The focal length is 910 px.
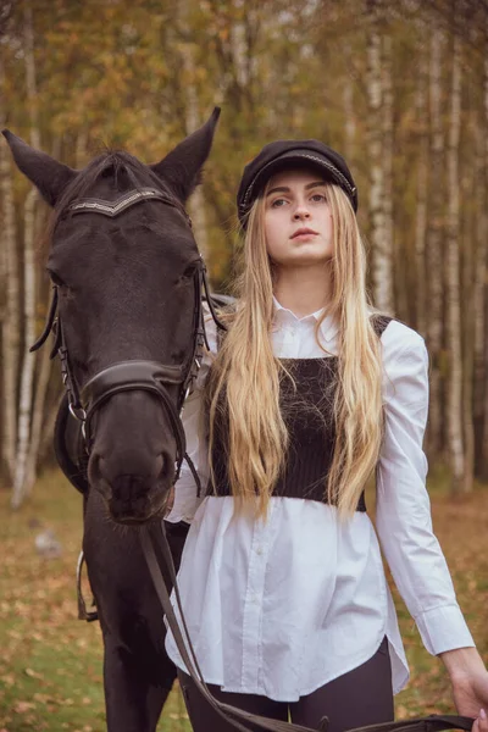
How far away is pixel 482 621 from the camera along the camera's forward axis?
776 centimetres

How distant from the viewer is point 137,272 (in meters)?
2.30

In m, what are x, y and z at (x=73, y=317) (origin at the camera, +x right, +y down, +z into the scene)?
(-0.44, -0.12, 2.36)

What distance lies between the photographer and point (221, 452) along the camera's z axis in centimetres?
259

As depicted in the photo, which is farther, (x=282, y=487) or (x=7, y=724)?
(x=7, y=724)

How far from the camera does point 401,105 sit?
19.2 meters

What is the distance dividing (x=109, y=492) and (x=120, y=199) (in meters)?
0.81

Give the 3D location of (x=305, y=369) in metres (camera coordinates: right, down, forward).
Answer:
(0.17, 0.01, 2.57)

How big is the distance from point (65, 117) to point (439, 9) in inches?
306

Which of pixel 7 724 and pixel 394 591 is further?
pixel 394 591

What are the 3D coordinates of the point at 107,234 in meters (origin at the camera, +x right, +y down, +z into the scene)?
(-0.35, -0.34, 2.37)

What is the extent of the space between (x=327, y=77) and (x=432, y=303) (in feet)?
22.7

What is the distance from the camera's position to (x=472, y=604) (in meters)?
8.45

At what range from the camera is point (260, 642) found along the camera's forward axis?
2.37 m

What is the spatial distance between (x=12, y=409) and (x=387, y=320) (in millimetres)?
15411

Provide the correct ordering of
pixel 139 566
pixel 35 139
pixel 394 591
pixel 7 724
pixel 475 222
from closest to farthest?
pixel 139 566
pixel 7 724
pixel 394 591
pixel 35 139
pixel 475 222

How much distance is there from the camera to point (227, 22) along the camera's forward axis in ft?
41.7

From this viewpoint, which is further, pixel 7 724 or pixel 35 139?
pixel 35 139

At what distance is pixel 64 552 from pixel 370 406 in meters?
10.6

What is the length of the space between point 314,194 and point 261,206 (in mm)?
161

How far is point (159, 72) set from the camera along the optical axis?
1317 centimetres

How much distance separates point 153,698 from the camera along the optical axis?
304 centimetres

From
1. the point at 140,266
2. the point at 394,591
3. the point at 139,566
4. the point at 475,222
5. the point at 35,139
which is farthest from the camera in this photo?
the point at 475,222
